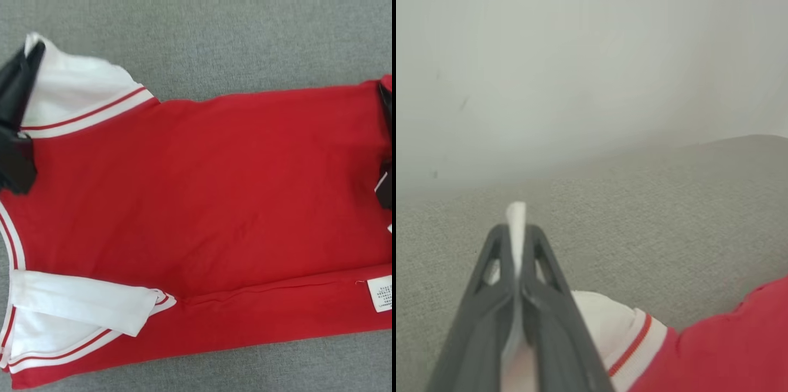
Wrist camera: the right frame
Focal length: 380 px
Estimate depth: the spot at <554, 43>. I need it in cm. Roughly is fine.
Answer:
41 cm
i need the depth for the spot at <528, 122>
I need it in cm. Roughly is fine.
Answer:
45 cm
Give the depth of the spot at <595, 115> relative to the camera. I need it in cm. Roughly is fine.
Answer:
52 cm
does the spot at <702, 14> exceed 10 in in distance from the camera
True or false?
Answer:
true
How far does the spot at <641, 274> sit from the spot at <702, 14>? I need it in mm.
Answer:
399 mm
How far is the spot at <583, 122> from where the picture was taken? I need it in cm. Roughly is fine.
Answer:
51 cm
